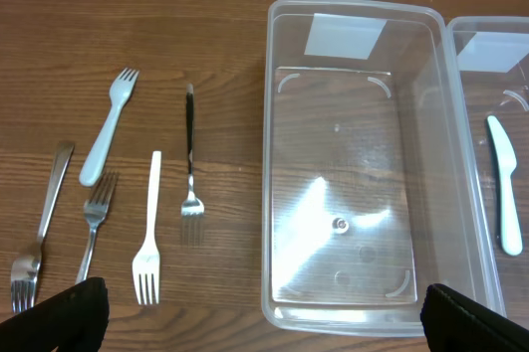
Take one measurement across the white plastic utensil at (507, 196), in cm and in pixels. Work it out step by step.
Physical span: about 16.6 cm
Edge pixels: (499, 122), (515, 255)
Span in the image = sqrt((515 - 499)^2 + (255 - 122)^2) = 134 px
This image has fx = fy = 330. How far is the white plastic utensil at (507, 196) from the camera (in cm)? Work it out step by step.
Depth = focal length * physical span / span in the image = 330 * 16.6 / 134 = 40.9 cm
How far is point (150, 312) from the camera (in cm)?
32.5
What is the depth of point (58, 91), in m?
0.394
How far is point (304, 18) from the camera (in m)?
0.350
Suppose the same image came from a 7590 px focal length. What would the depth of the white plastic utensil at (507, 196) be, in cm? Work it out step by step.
Depth = focal length * physical span / span in the image = 7590 * 16.6 / 134 = 940.3 cm
